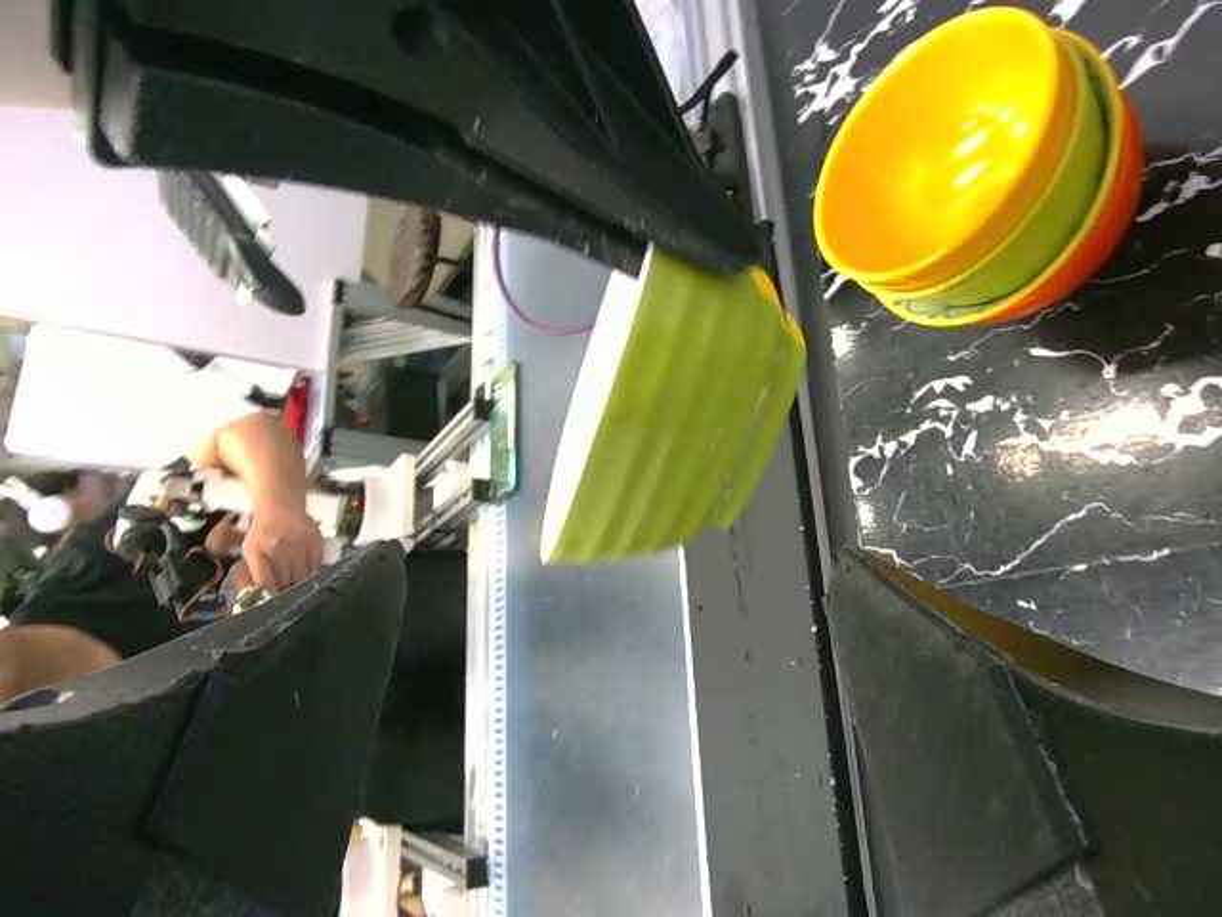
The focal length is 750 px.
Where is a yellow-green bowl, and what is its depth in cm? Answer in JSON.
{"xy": [694, 363], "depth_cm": 16.4}
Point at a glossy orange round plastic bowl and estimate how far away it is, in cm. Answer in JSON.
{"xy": [940, 161], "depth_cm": 32.5}
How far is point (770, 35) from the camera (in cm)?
56.0
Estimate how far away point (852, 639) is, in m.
0.135
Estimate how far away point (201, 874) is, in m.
0.079
